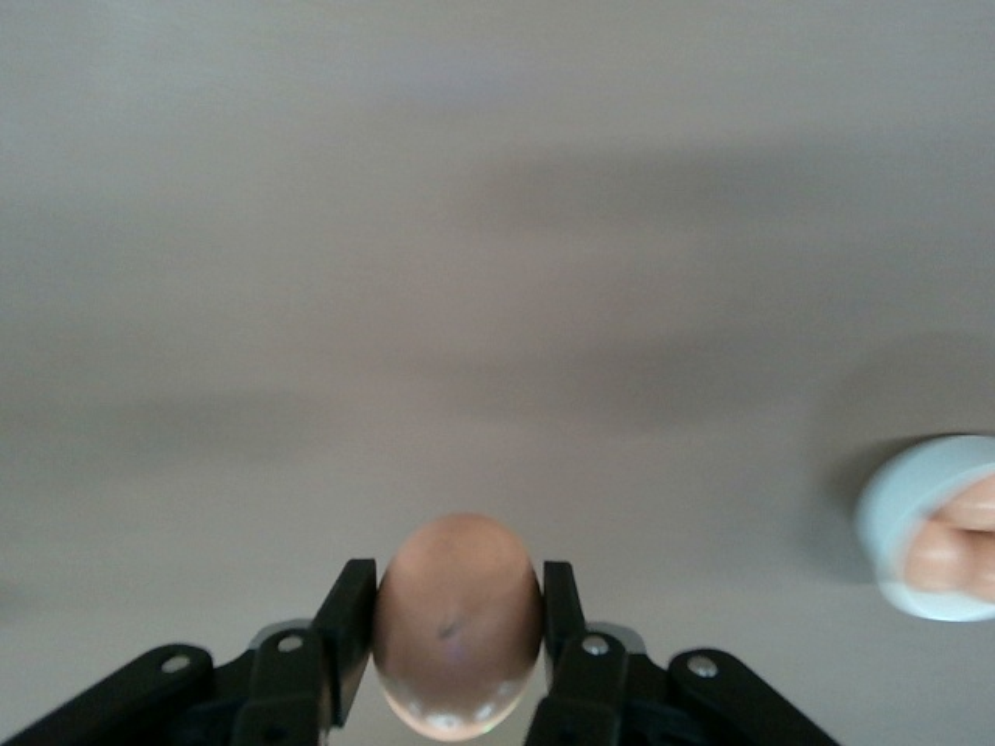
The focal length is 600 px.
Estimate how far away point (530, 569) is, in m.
0.154
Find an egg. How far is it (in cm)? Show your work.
Pixel: (941, 552)
Edge pixels: (925, 590), (954, 528)
Size in the image = √((954 − 925)² + (590 − 528)²) = 68 px
Physical size ≈ 4.1 cm
Distance from the camera = focal length × physical size / size in the image = 600 × 4.1 / 68 = 36.2 cm
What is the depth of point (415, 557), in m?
0.147
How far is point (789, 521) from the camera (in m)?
0.381
